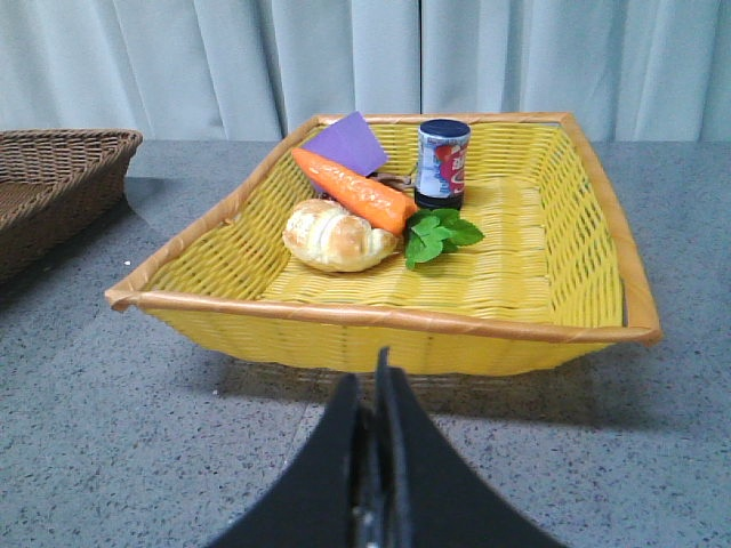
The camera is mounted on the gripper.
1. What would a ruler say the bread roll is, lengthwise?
I'd say 7.7 centimeters.
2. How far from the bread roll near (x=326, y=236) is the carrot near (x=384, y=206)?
Looks like 6.6 centimeters.
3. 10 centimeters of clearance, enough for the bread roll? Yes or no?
yes
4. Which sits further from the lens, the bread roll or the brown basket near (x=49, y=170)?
the brown basket
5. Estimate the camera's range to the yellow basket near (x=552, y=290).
About 40.7 centimeters from the camera.
